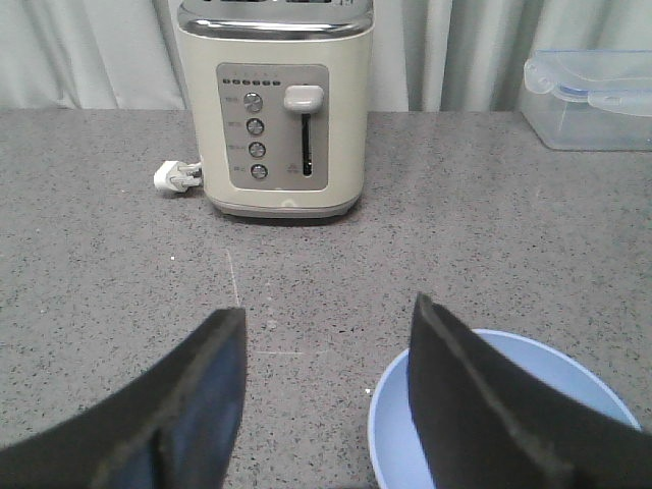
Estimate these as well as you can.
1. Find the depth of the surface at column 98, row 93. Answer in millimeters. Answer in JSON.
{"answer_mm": 664}
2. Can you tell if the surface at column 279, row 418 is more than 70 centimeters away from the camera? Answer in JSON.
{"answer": false}
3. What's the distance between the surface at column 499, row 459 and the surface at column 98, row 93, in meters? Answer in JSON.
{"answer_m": 0.705}
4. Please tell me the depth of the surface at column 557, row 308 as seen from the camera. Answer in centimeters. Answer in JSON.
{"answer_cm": 38.7}
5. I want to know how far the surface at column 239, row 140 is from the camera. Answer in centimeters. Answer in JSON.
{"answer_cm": 40.7}
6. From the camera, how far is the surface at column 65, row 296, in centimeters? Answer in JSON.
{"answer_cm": 39.6}
